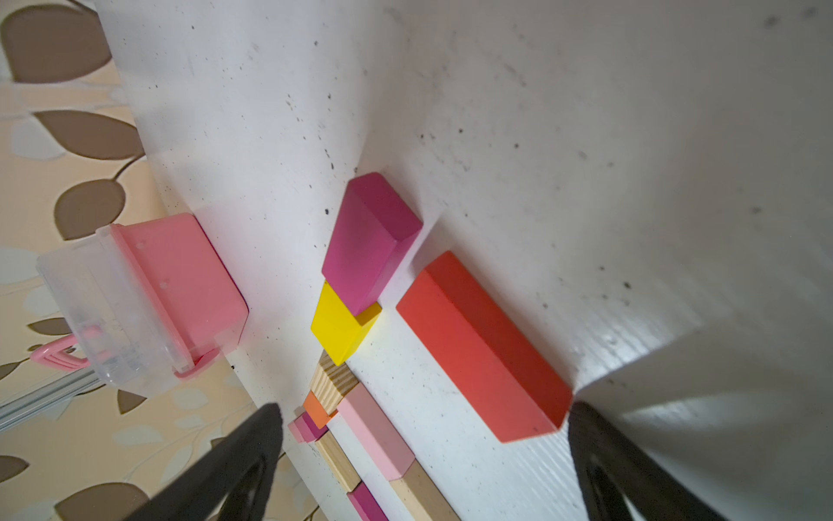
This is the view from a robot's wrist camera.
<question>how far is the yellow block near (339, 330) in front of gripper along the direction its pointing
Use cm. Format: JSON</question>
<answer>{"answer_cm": 6.3}</answer>
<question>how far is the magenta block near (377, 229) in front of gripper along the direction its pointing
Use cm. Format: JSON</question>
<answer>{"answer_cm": 3.4}</answer>
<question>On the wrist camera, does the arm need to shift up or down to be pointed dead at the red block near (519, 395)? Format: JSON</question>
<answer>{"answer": "up"}</answer>
